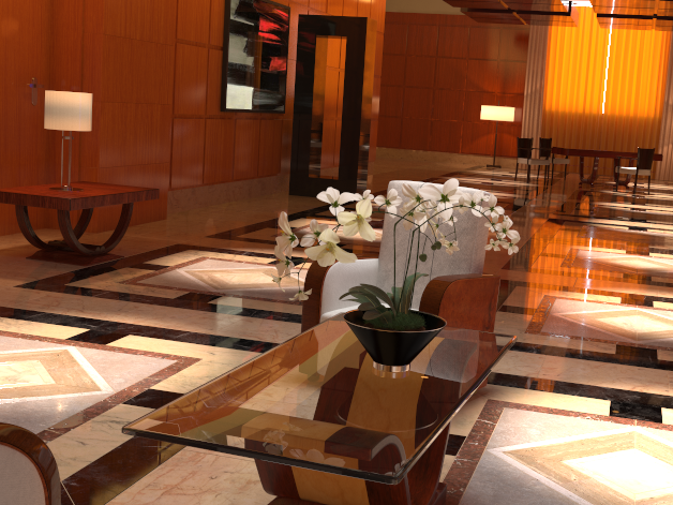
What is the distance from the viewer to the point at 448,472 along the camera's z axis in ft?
11.5

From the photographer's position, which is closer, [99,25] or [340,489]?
[340,489]

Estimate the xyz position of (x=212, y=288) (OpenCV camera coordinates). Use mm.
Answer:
(-848, 249, 6609)

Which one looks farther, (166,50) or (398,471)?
(166,50)

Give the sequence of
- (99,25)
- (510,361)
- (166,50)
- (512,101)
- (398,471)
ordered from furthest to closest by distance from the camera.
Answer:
(512,101)
(166,50)
(99,25)
(510,361)
(398,471)

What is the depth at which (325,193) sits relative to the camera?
10.3ft

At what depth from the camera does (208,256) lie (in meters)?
7.90

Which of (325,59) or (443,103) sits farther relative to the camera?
(443,103)

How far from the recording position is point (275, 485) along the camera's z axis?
2927 millimetres

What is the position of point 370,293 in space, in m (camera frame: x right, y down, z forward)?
(0.11, 0.13, 3.14)

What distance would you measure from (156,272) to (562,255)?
4.07 meters

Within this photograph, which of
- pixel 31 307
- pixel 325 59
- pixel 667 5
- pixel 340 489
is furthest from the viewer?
pixel 667 5

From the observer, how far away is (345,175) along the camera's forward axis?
13073 mm

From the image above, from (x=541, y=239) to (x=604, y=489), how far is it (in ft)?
23.0

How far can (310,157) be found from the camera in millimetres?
13218

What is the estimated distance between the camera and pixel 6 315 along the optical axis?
18.2 feet

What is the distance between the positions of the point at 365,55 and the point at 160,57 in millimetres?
3986

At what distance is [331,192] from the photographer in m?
3.12

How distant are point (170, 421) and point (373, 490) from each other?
0.66 meters

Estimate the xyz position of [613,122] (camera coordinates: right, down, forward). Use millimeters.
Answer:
(6769, -3168, 22774)

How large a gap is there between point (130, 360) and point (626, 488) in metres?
2.48

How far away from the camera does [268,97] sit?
495 inches

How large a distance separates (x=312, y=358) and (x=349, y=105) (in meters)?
10.1
